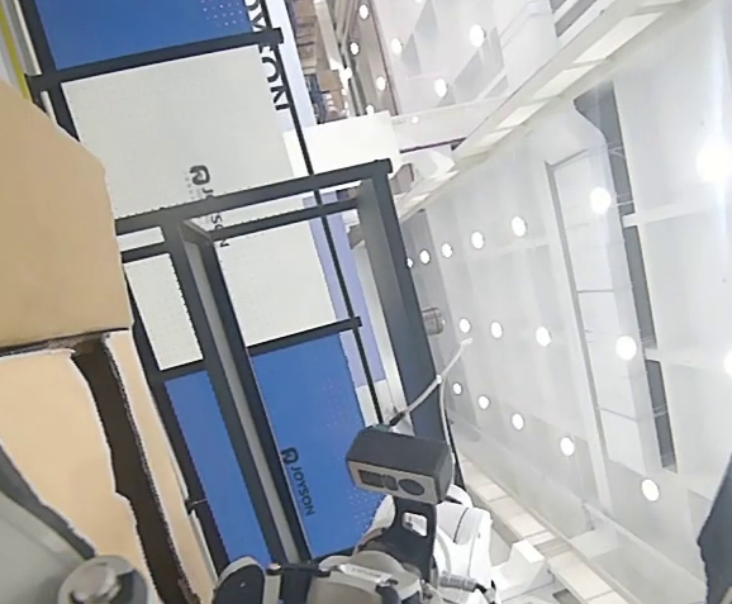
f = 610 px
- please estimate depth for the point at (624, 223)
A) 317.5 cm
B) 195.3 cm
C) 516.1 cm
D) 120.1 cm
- C
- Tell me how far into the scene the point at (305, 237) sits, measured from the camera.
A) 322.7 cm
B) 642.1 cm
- A
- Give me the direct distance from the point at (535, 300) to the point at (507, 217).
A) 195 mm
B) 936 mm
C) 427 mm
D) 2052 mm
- B
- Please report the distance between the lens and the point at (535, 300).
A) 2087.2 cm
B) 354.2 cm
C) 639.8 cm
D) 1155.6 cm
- C
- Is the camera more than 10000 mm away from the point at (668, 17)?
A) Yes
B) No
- B
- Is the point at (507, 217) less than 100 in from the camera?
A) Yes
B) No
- B
